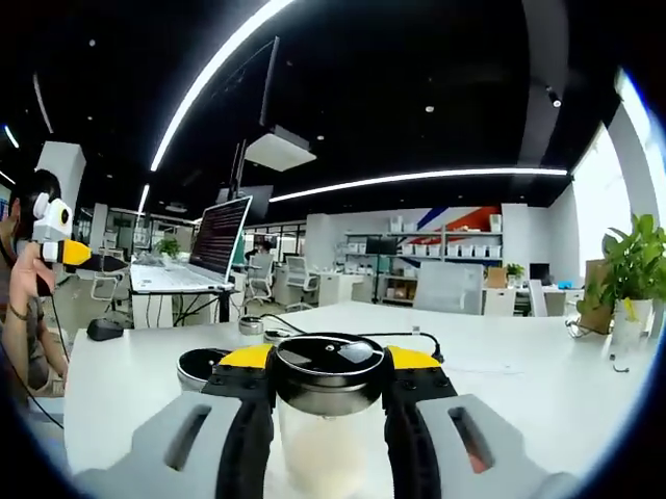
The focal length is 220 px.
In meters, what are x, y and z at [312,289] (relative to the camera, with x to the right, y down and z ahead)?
(-0.323, 0.706, 3.763)

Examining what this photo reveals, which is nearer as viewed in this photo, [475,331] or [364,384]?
[364,384]

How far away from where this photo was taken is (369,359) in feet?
0.30

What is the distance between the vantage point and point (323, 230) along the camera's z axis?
572.4 centimetres

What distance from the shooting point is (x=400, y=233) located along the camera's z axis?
5088mm

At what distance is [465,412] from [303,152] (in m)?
3.32

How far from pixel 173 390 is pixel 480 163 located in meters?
4.23

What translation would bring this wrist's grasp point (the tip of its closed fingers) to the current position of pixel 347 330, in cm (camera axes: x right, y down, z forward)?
(3.6, 19.0, 50.4)

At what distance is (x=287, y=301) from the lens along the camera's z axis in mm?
3886

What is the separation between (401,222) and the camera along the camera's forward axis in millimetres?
5166

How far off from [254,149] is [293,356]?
11.094 feet

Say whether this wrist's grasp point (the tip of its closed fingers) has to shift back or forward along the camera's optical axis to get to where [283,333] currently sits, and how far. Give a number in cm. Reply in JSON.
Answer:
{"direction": "forward", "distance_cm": 18.4}

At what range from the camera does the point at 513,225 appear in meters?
3.48

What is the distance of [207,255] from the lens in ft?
1.99

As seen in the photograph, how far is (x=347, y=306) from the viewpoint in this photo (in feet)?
3.42

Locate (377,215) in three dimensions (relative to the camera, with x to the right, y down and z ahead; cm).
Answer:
(116.0, -84.1, 543.0)

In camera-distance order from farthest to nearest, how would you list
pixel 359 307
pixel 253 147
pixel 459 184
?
pixel 459 184 > pixel 253 147 > pixel 359 307

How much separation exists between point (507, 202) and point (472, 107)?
9.848 ft

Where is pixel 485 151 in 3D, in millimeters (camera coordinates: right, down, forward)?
(2400, -1524, 2546)

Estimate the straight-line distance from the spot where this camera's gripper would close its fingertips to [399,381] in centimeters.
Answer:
5.9

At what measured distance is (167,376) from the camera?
22.3 centimetres

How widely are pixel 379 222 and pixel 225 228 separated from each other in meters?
5.06

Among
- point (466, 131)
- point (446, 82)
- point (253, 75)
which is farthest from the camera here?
point (466, 131)

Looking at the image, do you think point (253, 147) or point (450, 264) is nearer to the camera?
point (450, 264)

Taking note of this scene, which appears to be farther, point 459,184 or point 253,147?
point 459,184

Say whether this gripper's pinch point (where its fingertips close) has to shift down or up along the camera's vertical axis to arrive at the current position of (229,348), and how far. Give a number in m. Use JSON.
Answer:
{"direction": "down", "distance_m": 0.157}

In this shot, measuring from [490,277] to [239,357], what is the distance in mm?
2967
